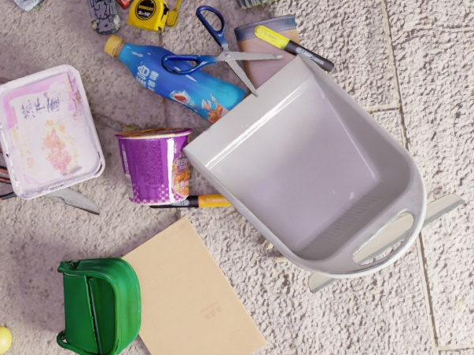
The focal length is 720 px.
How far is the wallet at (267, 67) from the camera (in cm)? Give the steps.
Edges: (244, 25), (259, 87)
Real size across the view ≈ 9.3 cm
Size in pixels = √((259 - 244)² + (87 - 25)²) = 64 px
Distance from the camera = focal length × real size / size in pixels = 720 × 9.3 / 64 = 104.6 cm
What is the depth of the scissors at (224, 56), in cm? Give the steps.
Edges: (200, 6), (276, 59)
Real size across the view ≈ 13.2 cm
Size in pixels = √((276 - 200)² + (59 - 6)²) = 93 px
Distance from the camera = focal length × real size / size in pixels = 720 × 13.2 / 93 = 102.2 cm
